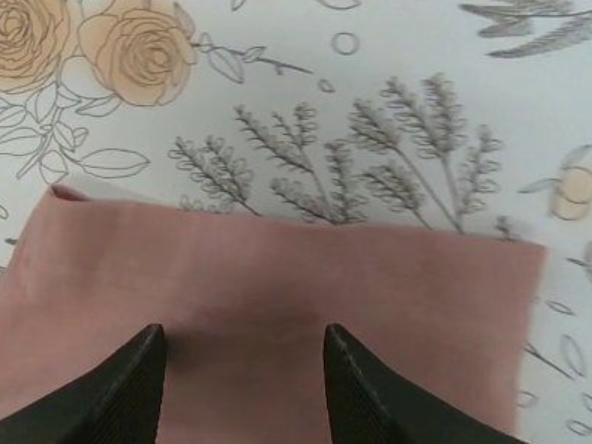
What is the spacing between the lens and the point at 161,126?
0.164 metres

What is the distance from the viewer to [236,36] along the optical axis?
16.0 centimetres

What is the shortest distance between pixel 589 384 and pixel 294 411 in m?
0.079

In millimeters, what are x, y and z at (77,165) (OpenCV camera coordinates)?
(-63, -16, 167)

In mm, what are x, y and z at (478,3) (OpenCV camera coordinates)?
(45, -54, 154)

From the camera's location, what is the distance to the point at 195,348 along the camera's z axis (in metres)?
0.164

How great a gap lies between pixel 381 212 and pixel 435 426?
0.082 m

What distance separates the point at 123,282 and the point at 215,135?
1.93 inches

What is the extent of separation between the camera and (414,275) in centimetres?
15.8

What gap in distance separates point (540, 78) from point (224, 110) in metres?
0.081

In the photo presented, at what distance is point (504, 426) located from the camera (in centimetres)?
15.8

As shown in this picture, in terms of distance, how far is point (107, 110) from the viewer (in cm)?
16.5

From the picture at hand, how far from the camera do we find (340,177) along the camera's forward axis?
0.525ft

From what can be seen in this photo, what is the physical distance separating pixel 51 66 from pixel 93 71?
0.042 feet

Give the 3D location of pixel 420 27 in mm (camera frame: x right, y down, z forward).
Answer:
(31, -49, 156)

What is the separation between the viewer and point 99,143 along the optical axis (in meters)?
0.166

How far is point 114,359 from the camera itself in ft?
0.373

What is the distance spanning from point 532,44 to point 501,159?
0.029 m
